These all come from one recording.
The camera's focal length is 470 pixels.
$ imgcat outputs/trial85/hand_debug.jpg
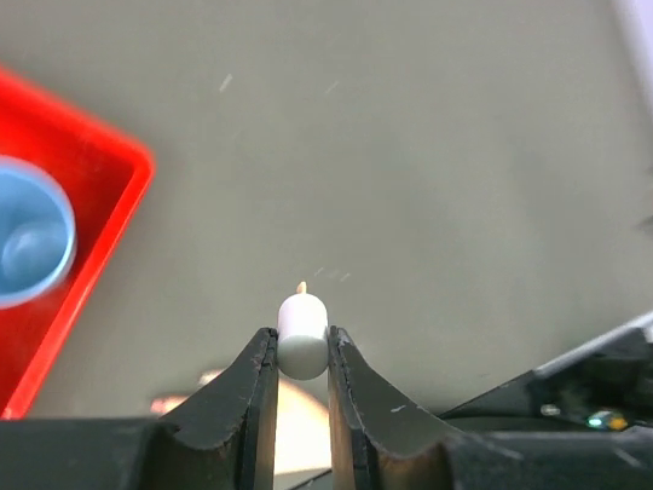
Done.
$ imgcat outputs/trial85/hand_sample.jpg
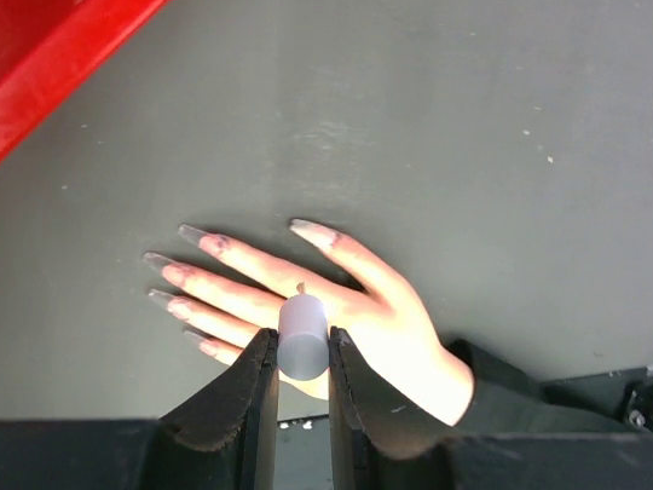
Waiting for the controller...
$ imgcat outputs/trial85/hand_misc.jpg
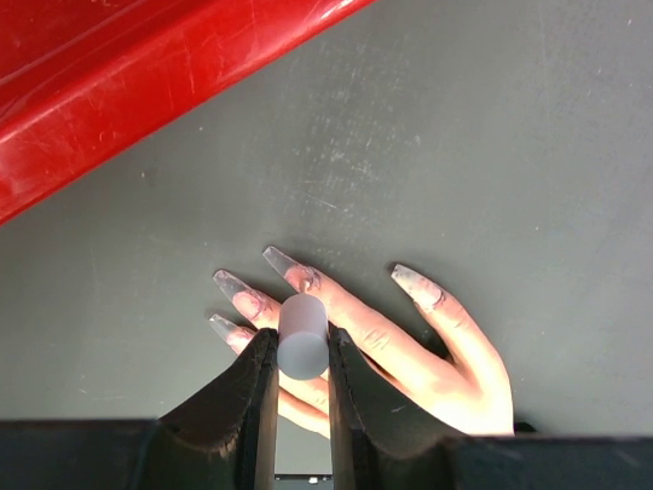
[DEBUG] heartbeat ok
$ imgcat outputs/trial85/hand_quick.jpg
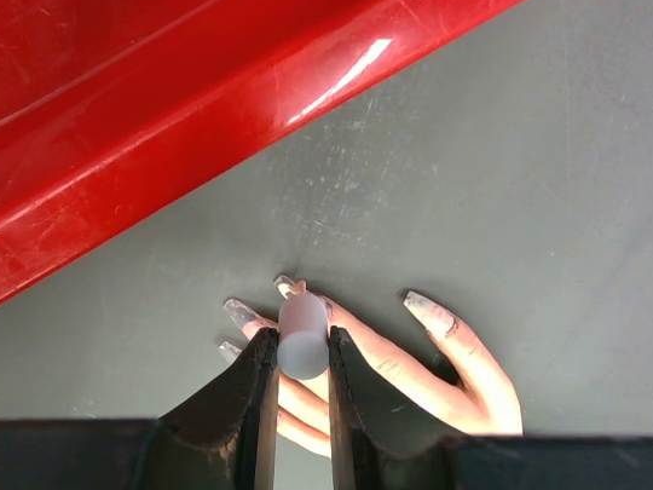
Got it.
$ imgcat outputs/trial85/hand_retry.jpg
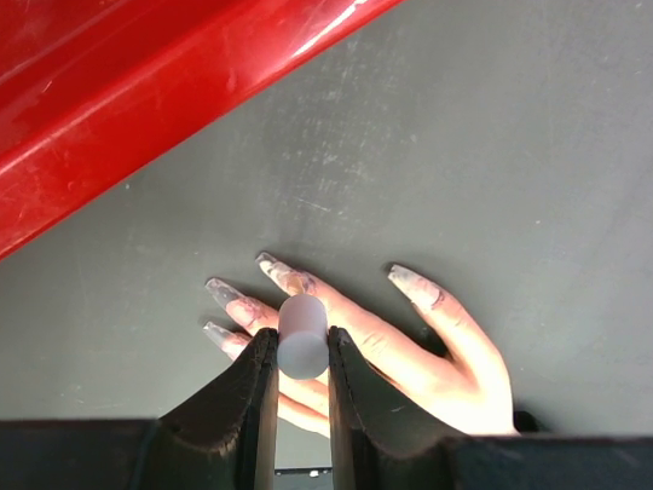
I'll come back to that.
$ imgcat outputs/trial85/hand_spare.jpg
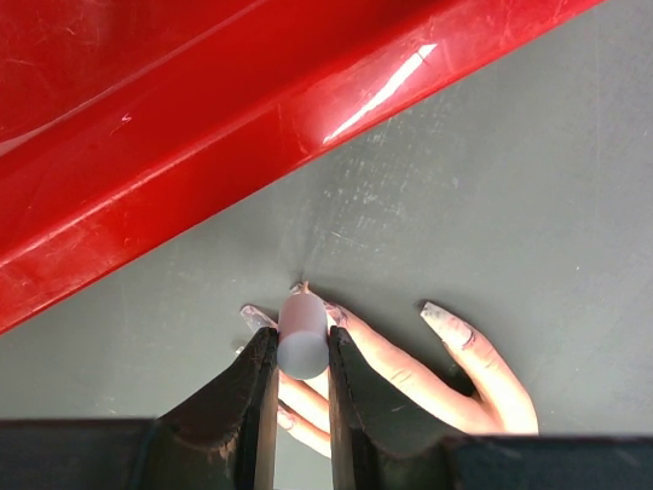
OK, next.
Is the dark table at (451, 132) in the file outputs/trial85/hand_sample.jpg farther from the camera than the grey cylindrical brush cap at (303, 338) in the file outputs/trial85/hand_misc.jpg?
Yes.
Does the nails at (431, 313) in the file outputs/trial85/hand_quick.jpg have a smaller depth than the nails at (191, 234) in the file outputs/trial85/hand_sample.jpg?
Yes.
